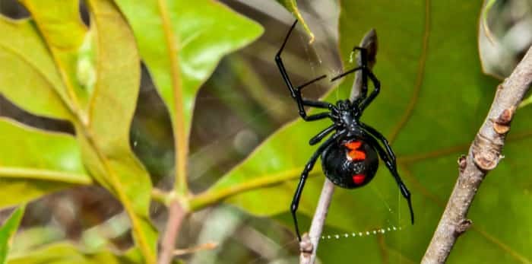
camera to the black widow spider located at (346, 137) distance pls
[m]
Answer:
That's 0.175 m.
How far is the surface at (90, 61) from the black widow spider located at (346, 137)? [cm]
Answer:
3.8 cm
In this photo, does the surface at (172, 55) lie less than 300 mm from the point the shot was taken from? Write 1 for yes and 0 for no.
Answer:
1
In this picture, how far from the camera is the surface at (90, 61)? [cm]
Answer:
It's 16.3 cm away.
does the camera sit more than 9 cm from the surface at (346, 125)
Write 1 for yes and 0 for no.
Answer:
1
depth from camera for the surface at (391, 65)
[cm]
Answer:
Roughly 16.1 cm from the viewpoint.
